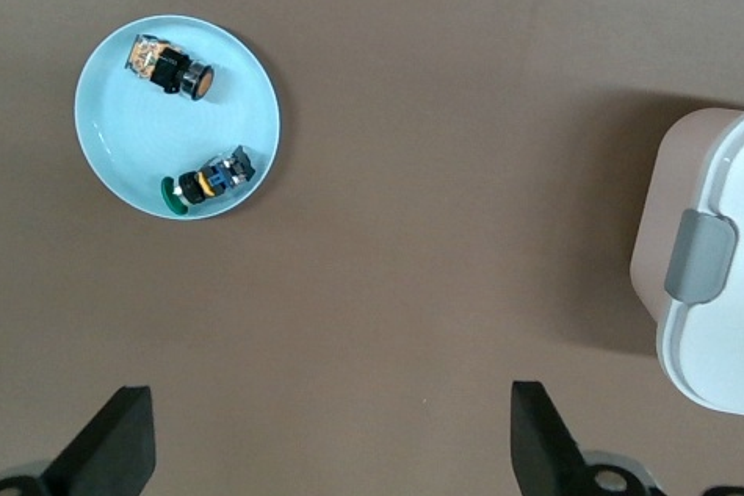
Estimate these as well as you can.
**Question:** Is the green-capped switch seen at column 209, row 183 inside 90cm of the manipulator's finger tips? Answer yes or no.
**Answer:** Yes

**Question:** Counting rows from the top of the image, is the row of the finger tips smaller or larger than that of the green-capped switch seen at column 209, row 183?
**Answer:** Larger

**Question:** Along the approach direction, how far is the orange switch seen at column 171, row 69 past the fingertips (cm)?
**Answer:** Approximately 36.3cm

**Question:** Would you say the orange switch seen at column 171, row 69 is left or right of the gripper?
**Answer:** Left

